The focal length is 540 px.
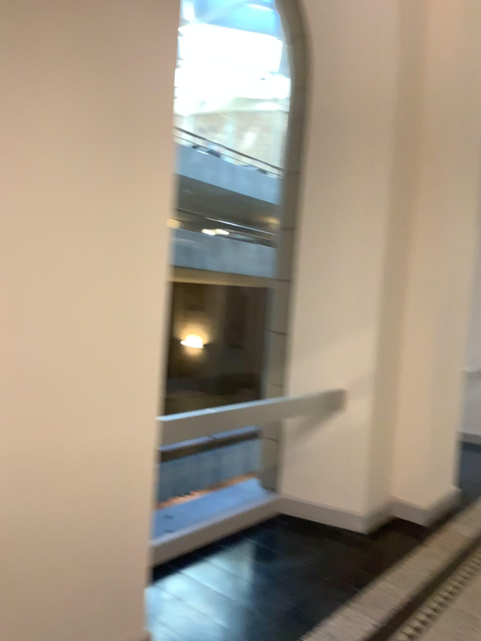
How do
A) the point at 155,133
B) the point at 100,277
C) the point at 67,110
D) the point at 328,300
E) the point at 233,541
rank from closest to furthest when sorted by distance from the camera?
the point at 67,110, the point at 100,277, the point at 155,133, the point at 233,541, the point at 328,300

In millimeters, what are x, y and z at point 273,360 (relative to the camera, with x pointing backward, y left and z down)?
(-4062, -239, 318)

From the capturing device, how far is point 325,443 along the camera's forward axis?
3836mm

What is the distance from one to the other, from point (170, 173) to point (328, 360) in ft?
6.87

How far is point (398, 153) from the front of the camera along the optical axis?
12.3 feet

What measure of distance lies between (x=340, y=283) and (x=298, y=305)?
1.15ft

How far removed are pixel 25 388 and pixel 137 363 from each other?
1.53ft

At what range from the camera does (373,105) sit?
3678 mm

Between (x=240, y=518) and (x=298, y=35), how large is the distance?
11.2ft

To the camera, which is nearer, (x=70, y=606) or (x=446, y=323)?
(x=70, y=606)

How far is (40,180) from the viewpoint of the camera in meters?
1.74

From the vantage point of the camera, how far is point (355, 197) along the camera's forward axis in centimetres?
374

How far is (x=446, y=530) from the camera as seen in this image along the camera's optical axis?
382 centimetres

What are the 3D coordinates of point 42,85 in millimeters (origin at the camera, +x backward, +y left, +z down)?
(-1725, 640, -752)

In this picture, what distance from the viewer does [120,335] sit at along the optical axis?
6.66ft

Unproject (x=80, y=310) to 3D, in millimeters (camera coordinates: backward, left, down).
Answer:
(-1896, 571, -29)

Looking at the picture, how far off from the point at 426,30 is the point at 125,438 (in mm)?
3658

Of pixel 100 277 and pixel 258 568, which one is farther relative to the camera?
pixel 258 568

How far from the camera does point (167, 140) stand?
2.13 meters

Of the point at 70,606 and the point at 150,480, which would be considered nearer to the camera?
the point at 70,606

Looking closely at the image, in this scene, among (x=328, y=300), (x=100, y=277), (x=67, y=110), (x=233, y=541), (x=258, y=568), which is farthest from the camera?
(x=328, y=300)

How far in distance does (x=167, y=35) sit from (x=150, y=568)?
8.41ft

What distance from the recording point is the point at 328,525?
3715 mm
